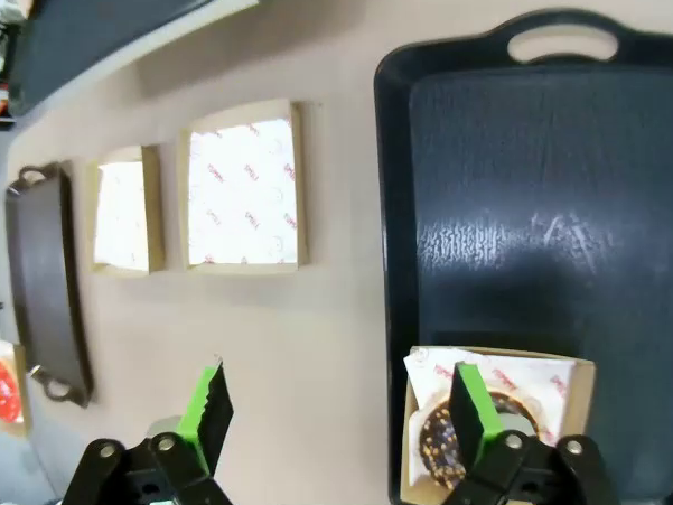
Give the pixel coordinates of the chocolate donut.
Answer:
[448,432]

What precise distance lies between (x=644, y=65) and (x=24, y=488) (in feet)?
15.72

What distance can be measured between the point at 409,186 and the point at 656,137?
0.643ft

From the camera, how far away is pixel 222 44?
14.66 inches

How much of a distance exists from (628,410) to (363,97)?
32.9cm

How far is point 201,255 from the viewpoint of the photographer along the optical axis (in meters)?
0.39

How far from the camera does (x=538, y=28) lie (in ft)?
0.74

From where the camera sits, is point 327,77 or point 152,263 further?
point 152,263

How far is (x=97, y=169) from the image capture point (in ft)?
1.55

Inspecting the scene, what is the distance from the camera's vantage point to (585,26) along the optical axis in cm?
21.2

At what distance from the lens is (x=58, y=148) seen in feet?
1.74

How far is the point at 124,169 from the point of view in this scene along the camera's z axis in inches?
17.55

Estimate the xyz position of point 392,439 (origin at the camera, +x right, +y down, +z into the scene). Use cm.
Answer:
(4.6, 15.1, 30.3)

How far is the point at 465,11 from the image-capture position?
10.70 inches

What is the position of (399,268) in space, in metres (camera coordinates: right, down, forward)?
(0.046, 0.011, 0.295)

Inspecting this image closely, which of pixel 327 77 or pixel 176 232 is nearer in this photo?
pixel 327 77

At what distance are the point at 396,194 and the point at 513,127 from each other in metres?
0.10

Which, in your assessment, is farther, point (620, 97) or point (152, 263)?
point (152, 263)
